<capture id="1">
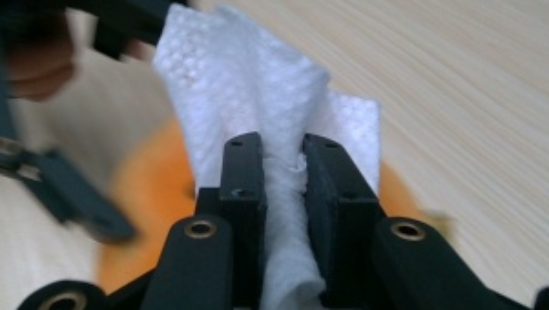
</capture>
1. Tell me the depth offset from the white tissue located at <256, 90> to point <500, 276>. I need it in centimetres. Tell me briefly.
9.7 centimeters behind.
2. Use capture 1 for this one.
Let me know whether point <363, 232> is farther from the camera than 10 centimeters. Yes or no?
No.
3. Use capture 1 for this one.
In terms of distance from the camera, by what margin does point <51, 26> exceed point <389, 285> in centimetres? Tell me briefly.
By about 10.1 centimeters.
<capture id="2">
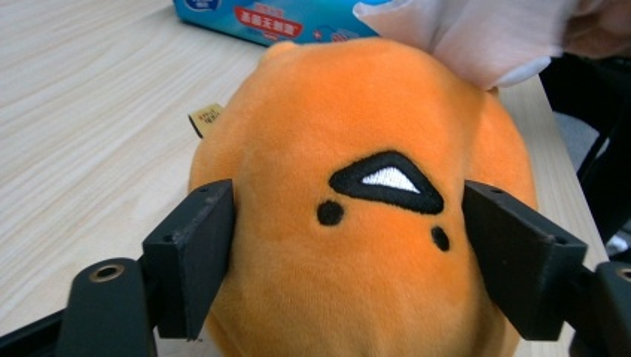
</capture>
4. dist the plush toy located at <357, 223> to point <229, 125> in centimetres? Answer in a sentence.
It's about 5.1 centimeters.
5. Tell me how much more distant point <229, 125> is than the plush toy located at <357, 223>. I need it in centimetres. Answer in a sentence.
It's 2.3 centimeters deeper.
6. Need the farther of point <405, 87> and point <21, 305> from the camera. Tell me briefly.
Point <21, 305>, I'd say.
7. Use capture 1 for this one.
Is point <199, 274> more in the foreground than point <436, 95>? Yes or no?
Yes.
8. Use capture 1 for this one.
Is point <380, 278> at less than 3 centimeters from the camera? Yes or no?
No.
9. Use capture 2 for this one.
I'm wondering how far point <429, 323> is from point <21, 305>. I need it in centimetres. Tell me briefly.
Approximately 15.0 centimeters.
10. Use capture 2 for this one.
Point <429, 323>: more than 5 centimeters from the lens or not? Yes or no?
Yes.
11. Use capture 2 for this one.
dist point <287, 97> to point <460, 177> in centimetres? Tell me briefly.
~5.5 centimeters
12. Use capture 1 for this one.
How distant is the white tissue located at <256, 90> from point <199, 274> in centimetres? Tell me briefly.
Around 7.1 centimeters.
